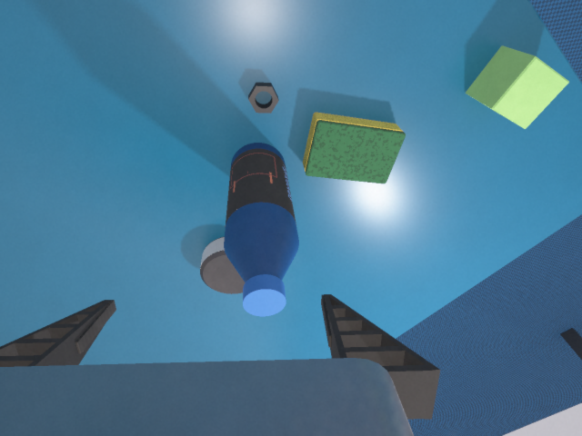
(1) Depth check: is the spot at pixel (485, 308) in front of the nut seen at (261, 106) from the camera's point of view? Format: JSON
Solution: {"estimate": false}
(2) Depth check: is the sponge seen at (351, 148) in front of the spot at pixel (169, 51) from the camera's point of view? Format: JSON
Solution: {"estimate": false}
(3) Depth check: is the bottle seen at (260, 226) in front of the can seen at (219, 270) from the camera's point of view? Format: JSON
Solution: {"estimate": true}
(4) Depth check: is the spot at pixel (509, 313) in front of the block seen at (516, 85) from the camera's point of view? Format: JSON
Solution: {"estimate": false}
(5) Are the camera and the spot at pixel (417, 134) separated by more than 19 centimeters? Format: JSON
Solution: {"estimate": true}
